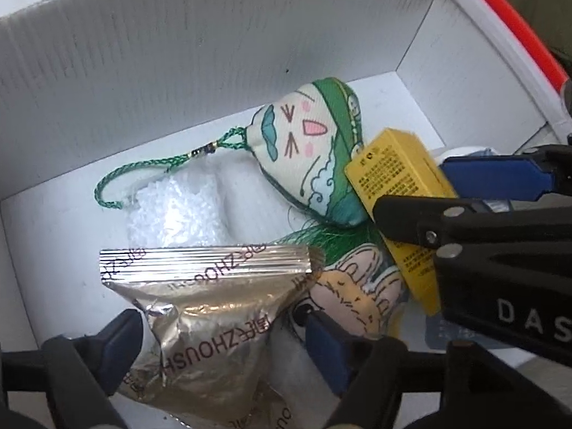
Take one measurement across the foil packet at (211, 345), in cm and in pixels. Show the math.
Actual size ≈ 7.1 cm
Edges: (209, 246), (214, 422)
Size in pixels = √((214 - 209)² + (422 - 246)²) = 176 px
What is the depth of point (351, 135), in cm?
19.0
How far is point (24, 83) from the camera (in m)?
0.147
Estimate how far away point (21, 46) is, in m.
0.130
